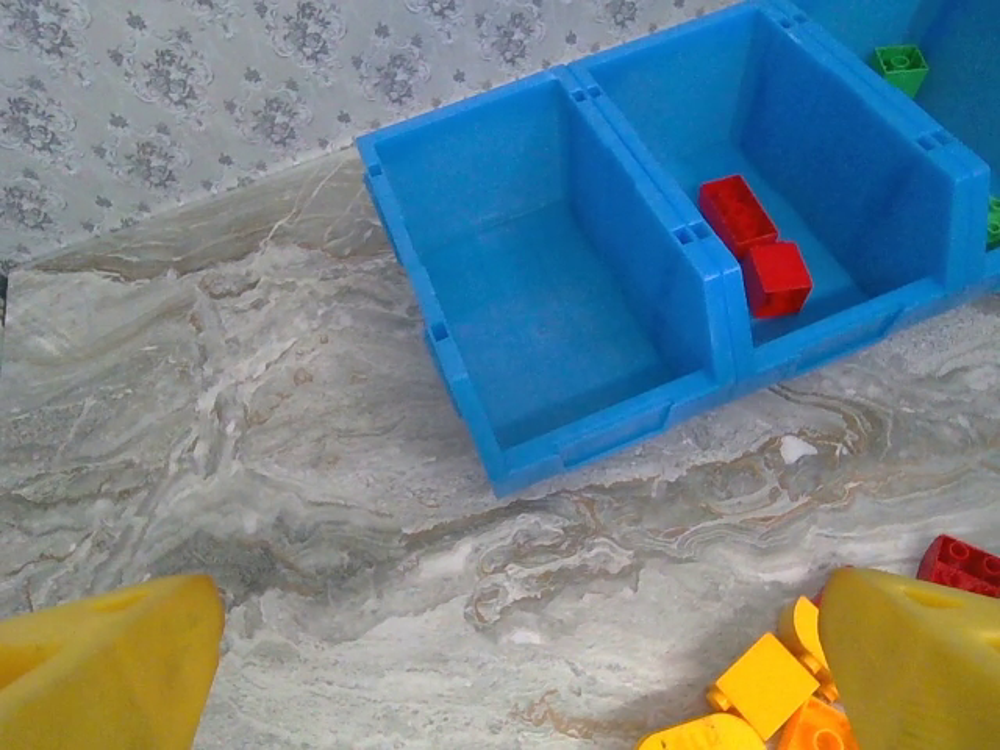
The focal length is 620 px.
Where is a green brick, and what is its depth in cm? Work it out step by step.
Position in the image: (900, 63)
Edge pixels: (880, 48), (924, 79)
Span in pixels = sqrt((924 - 880)**2 + (79 - 48)**2) = 54 px
Actual span ~ 4.3 cm
Depth = focal length * actual span / span in pixels = 620 * 4.3 / 54 = 49.4 cm
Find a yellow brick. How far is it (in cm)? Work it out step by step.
Position in the image: (766, 686)
Edge pixels: (738, 714), (794, 658)
Span in pixels = sqrt((794 - 738)**2 + (714 - 658)**2) = 79 px
Actual span ~ 3.9 cm
Depth = focal length * actual span / span in pixels = 620 * 3.9 / 79 = 30.6 cm
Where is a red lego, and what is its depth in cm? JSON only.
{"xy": [735, 211], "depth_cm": 44.6}
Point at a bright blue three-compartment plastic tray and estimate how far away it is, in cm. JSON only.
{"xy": [582, 297], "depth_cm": 45.3}
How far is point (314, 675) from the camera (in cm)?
35.1
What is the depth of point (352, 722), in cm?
33.7
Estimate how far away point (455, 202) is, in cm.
46.1
